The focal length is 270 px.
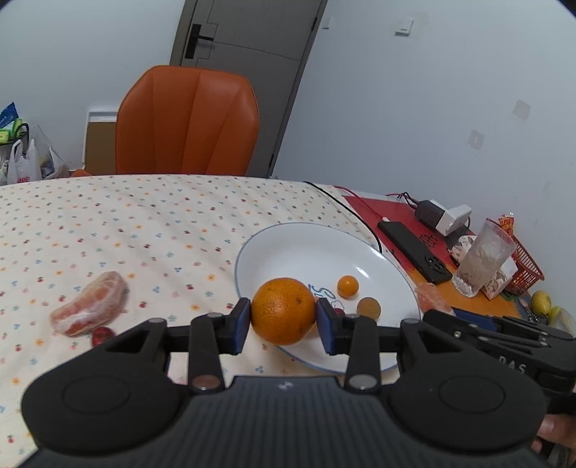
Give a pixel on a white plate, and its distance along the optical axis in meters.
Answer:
[309, 248], 0.336 meters

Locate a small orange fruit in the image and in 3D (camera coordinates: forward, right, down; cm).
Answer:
[348,286], at (29.5, 7.2, 5.2)

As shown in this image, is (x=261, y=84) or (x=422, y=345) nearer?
(x=422, y=345)

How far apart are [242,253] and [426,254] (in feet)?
1.13

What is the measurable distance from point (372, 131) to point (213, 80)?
0.72 meters

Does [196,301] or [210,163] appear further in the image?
[210,163]

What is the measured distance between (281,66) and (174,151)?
1172mm

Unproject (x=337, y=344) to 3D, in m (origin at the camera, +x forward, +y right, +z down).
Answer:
(0.104, 0.022, 0.044)

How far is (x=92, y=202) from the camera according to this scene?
31.7 cm

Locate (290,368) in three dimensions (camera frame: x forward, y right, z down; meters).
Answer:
(0.218, 0.005, 0.113)

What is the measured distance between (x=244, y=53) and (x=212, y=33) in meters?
0.26

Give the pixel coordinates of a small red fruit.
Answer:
(101, 336)

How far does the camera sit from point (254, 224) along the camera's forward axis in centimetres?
37.9

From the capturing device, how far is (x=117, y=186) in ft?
1.19

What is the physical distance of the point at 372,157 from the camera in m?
1.12

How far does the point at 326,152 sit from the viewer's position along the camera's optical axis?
4.697 feet

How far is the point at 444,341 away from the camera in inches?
3.05

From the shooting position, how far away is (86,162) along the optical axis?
1.31m

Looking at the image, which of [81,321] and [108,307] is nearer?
[81,321]

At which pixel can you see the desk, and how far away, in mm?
(107,223), 290 mm

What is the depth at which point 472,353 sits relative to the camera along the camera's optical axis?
6.1cm
